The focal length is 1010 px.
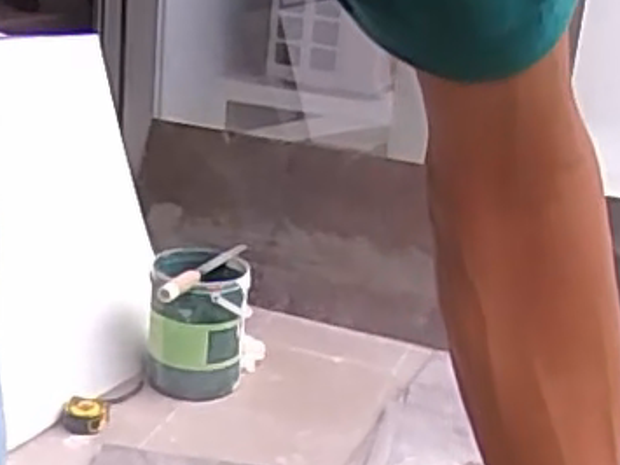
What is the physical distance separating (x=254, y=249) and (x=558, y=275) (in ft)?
5.499

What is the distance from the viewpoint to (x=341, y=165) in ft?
6.917

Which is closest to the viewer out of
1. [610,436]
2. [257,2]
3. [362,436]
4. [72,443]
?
[610,436]

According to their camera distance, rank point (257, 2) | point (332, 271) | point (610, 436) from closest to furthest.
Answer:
point (610, 436), point (332, 271), point (257, 2)

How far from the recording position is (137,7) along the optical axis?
2168 millimetres

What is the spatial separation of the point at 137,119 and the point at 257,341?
0.611 metres

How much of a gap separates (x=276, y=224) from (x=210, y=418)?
57.0 centimetres

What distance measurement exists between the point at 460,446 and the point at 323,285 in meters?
0.541

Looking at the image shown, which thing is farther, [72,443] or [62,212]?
[62,212]

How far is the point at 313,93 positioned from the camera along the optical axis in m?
2.479

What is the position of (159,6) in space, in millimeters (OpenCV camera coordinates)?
(-321, -482, 2163)

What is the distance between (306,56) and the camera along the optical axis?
8.082 feet

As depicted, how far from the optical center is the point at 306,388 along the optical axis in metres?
1.754

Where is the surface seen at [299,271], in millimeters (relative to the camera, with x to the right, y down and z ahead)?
(-22, 80, 2031)

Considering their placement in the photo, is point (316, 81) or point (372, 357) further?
point (316, 81)

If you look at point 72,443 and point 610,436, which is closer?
point 610,436

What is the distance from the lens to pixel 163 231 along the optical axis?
2102 millimetres

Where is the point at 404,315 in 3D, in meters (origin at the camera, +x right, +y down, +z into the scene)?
(0.179, 0.159, 1.927)

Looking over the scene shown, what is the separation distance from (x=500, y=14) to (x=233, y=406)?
4.517 feet

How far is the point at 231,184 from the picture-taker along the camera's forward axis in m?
2.115

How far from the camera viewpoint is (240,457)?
1.553 m

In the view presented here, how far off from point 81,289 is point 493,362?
4.536 feet

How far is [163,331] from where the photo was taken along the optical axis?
5.268 feet
